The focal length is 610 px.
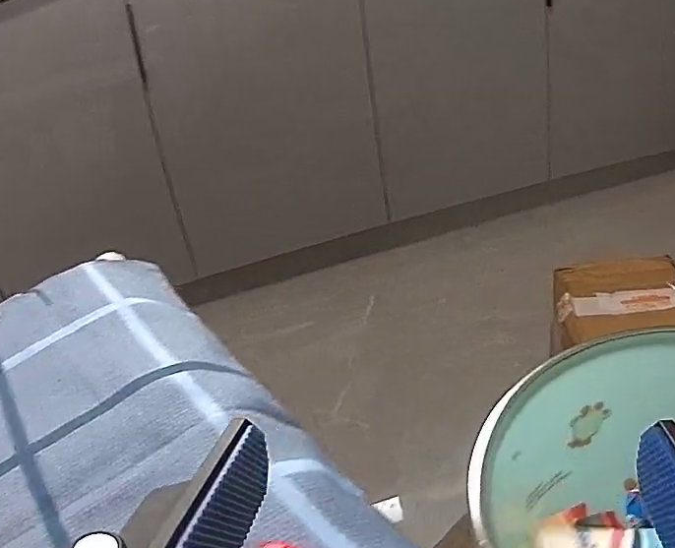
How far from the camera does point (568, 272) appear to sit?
0.897m

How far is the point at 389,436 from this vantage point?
93.6 cm

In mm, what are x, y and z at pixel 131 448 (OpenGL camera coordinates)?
(-111, -89, -298)

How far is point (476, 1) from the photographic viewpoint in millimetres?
1100

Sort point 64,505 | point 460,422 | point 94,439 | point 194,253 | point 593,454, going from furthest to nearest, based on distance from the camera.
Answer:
1. point 194,253
2. point 460,422
3. point 593,454
4. point 94,439
5. point 64,505

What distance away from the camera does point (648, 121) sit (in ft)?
4.438

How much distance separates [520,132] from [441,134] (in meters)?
0.193

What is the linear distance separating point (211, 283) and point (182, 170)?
26.8cm

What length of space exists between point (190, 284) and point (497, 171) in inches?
28.27

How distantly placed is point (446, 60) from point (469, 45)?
0.058 m

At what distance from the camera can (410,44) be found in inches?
44.00

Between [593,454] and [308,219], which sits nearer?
[593,454]

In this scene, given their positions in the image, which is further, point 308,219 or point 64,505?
point 308,219

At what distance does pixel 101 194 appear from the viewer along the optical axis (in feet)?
3.622

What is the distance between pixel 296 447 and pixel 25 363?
215 mm

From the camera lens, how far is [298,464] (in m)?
0.279

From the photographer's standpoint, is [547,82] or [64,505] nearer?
[64,505]

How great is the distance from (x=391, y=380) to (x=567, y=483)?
708 millimetres

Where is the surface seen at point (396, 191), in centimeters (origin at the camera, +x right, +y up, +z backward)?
(12.2, 17.5, -127.6)

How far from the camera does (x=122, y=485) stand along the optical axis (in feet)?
0.909

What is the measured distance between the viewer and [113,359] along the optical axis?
36.5cm

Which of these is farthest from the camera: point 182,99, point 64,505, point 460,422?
point 182,99

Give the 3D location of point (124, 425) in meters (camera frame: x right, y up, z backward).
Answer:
(-0.119, -0.081, -0.312)
